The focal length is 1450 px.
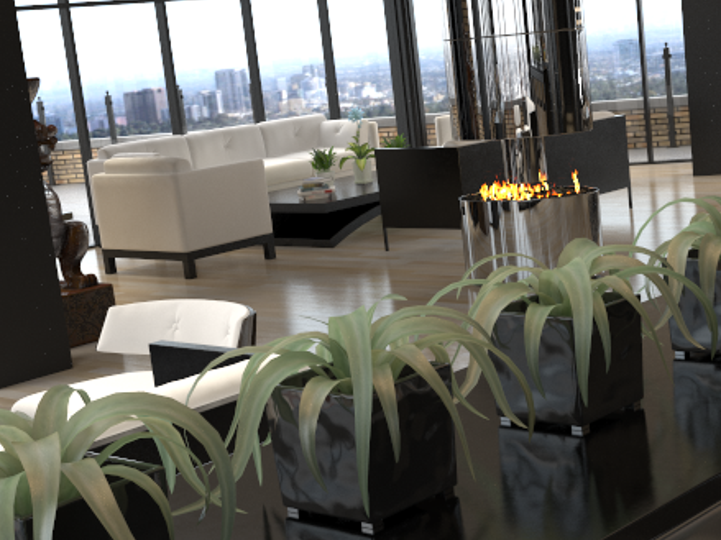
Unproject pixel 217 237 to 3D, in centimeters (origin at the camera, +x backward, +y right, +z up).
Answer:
(-1050, -101, 23)

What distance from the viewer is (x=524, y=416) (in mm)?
1848

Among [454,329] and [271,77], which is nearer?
[454,329]

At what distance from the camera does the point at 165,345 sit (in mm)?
4286

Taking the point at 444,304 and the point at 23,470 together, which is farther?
the point at 444,304

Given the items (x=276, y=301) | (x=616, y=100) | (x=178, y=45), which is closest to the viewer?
(x=276, y=301)

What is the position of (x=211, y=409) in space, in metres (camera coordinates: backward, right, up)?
(-3.47, -0.35, -0.33)

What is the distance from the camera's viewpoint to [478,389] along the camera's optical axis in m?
2.06

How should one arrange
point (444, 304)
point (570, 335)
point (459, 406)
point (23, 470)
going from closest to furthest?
1. point (23, 470)
2. point (570, 335)
3. point (459, 406)
4. point (444, 304)

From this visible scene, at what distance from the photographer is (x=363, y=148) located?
12.1 metres

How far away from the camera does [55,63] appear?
1244 cm

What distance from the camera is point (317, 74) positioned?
14523 millimetres

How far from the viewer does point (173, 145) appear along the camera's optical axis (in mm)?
12855

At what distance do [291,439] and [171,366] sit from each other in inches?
108

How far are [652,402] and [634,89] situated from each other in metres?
13.0

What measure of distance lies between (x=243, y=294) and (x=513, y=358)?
7696 millimetres

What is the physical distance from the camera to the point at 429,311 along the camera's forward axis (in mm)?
1581

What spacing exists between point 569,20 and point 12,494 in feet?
24.4

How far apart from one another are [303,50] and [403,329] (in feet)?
42.5

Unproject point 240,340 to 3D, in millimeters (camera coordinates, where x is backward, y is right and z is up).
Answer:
(-4986, -403, -241)

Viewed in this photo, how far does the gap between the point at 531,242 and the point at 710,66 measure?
5142 millimetres

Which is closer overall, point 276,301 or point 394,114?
point 276,301

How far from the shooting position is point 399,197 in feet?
34.3
